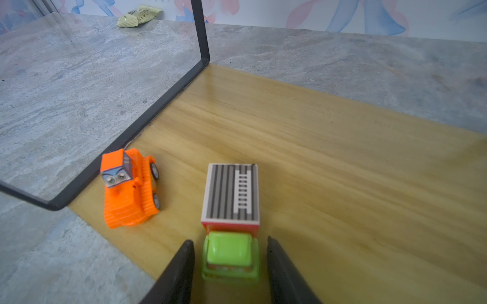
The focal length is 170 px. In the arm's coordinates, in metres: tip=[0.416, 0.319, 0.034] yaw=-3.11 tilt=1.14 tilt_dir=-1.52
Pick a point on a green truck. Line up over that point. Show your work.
Green truck: at (231, 194)
Spot straight below the gripper: (228, 249)
Error right in the image ≈ 0.004 m
Error up in the image ≈ 0.016 m
Image right, in the arm's axes = (cos(yaw), sin(yaw)) = (cos(-3.11), sin(-3.11)) = (-1.000, -0.032)
Image up, in the arm's axes = (-sin(yaw), cos(yaw)) = (0.032, -1.000)
Move = error right · image right + error up · image up = 0.004 · (-1.000, -0.032) + 0.016 · (0.032, -1.000) = (-0.003, -0.016) m
Target = tip + move = (0.416, 0.319) + (-0.003, -0.016) = (0.413, 0.303) m
Length of the move = √((-0.003)² + (-0.016)²) = 0.016 m
Lined up to begin with (within 0.02 m)? 0.016 < 0.02, so yes
